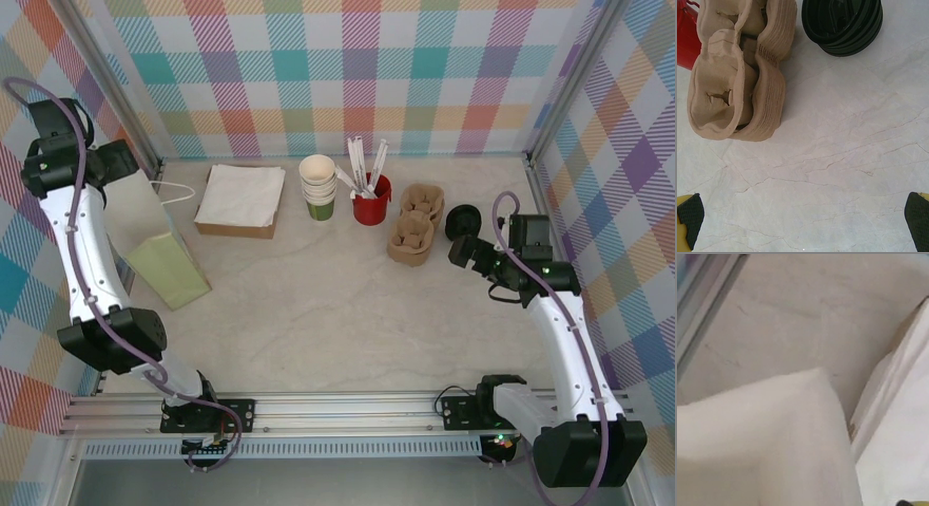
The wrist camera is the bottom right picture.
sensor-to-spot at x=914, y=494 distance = 16.0 inches
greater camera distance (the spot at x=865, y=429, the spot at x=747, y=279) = the spot at x=747, y=279
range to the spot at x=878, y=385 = 17.4 inches
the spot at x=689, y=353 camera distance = 18.9 inches
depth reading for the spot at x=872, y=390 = 17.5 inches
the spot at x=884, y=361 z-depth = 18.3 inches
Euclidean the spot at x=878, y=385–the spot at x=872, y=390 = 0.3 inches
